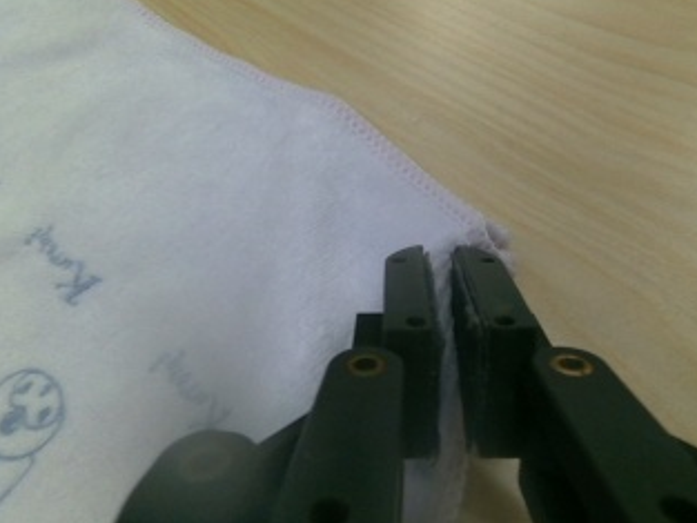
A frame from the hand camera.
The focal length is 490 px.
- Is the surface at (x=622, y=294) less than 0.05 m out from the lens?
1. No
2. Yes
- 1.
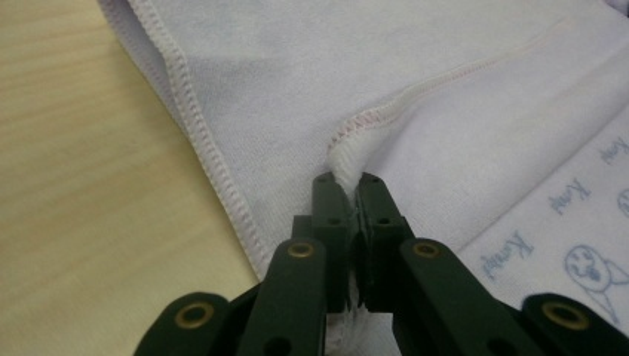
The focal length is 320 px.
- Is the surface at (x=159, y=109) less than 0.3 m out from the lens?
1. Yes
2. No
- 1.
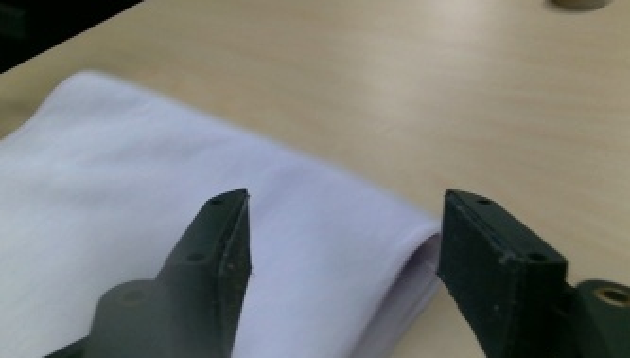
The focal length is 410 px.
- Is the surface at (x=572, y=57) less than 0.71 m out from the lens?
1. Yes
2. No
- 1.
